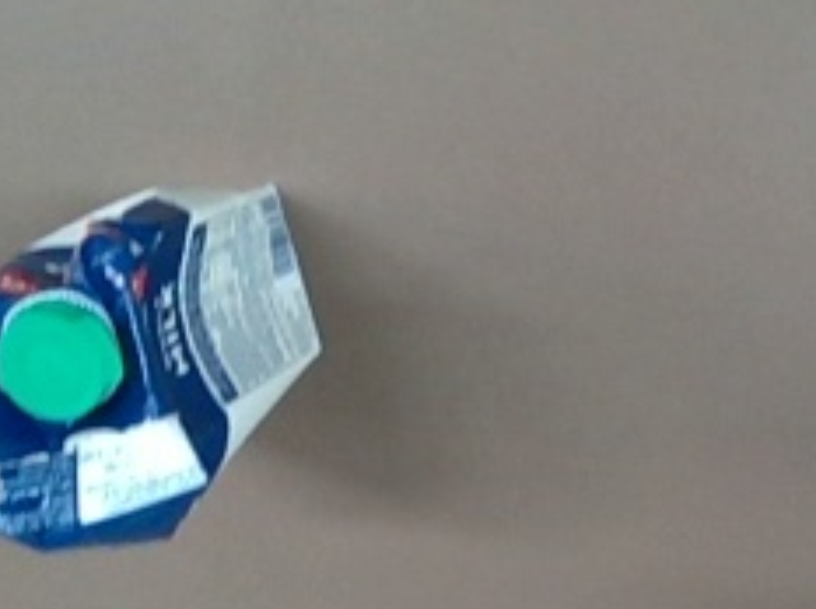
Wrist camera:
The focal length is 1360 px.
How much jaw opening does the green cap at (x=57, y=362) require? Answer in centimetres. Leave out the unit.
3.3
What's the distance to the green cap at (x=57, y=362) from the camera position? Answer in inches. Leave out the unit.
14.0
